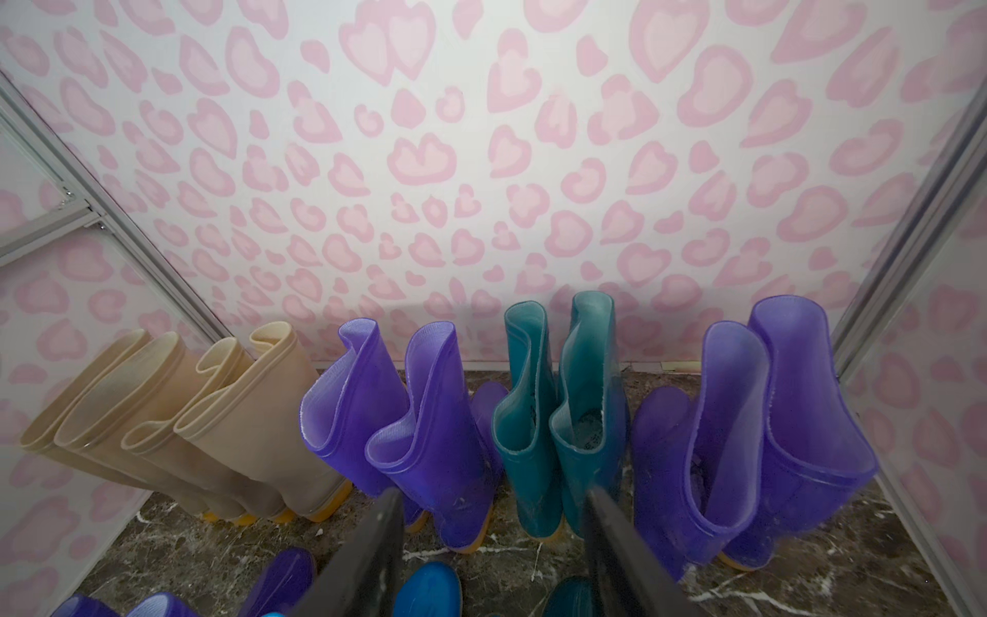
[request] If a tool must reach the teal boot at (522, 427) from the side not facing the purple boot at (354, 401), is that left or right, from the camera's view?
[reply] right
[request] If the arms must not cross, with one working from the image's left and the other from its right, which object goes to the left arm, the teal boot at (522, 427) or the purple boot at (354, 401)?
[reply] the purple boot
